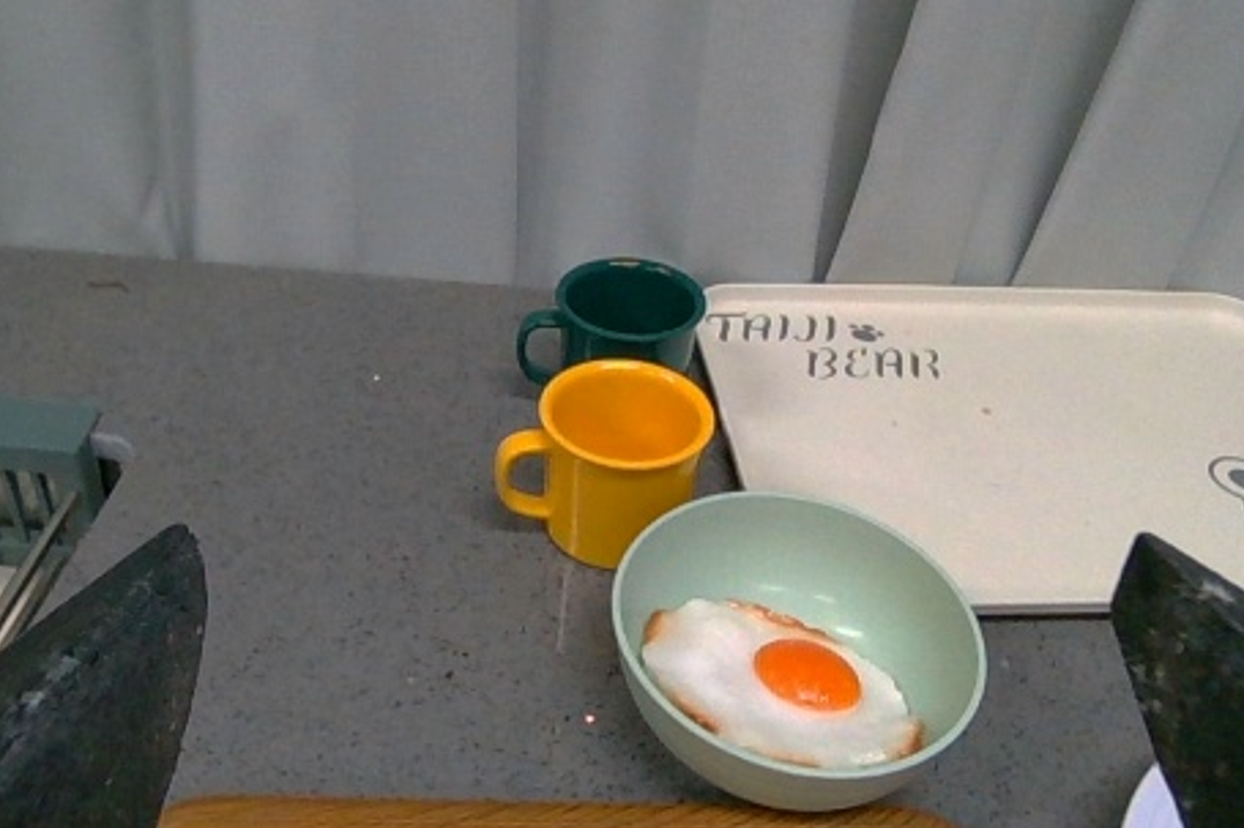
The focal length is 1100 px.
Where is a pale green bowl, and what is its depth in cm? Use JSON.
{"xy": [816, 561], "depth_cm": 44.3}
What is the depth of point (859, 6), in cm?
59.2
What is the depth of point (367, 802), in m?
0.37
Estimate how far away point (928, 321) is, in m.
0.67
